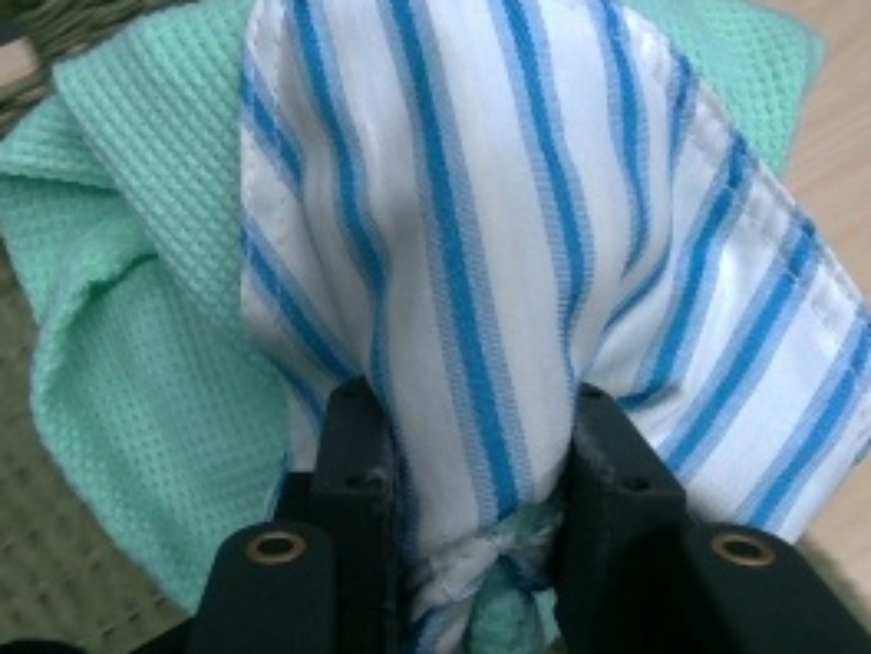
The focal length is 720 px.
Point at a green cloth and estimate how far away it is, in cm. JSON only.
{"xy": [113, 166], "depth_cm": 11.3}
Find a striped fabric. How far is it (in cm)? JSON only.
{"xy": [526, 232], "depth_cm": 8.4}
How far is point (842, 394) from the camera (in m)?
0.10
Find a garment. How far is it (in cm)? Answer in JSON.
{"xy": [163, 391], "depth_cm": 13.1}
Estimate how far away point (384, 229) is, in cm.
9.0
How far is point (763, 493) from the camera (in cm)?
9.8
